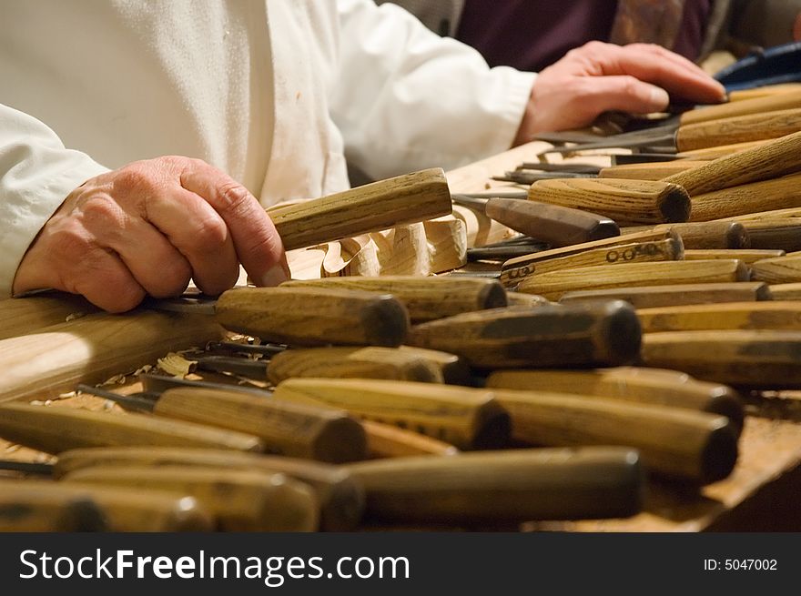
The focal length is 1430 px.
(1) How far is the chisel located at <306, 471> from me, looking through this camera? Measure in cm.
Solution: 58.1 centimetres.
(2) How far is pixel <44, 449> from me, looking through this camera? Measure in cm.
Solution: 67.1 centimetres.
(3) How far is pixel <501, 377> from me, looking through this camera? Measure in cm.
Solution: 67.3 centimetres.
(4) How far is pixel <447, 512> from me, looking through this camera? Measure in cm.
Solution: 58.6 centimetres.
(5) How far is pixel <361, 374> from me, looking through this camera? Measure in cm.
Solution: 67.1 centimetres.
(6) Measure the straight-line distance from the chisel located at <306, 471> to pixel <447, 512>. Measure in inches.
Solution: 2.4 inches.
